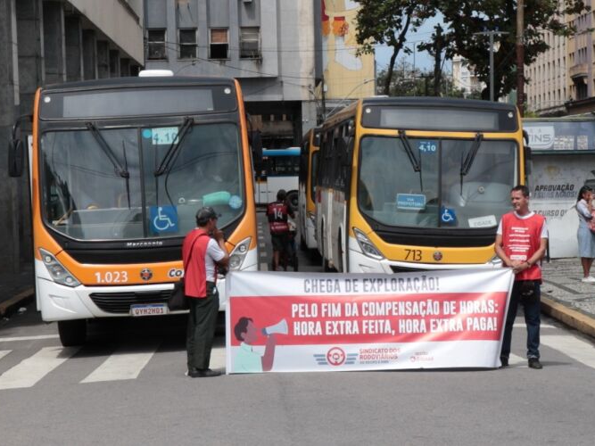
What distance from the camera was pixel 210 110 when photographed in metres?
15.1

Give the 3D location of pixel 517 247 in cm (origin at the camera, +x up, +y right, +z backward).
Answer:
(-24, 218, -1256)

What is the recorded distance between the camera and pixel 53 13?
3485 centimetres

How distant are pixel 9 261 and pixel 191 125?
14278mm

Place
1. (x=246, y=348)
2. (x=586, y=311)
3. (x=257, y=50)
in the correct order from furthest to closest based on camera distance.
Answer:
(x=257, y=50) > (x=586, y=311) > (x=246, y=348)

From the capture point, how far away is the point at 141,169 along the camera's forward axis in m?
14.8

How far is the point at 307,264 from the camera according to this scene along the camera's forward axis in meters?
29.9

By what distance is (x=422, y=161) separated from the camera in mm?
17455

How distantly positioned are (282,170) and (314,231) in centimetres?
3458

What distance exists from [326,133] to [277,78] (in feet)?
154

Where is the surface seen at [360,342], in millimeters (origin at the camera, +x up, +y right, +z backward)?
(-1187, 631, -12670)

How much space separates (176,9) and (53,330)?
53597 mm

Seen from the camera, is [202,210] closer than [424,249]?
Yes

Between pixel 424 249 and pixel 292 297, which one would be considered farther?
pixel 424 249

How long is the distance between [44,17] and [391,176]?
64.6 feet

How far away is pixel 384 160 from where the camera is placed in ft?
58.1

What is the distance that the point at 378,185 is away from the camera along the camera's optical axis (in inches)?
693

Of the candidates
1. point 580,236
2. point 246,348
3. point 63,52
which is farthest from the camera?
point 63,52

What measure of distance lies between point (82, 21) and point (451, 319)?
93.4ft

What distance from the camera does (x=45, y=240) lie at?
14642 millimetres

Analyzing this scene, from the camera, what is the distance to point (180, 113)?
49.4ft

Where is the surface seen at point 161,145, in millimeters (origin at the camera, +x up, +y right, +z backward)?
(901, -1584, -14891)
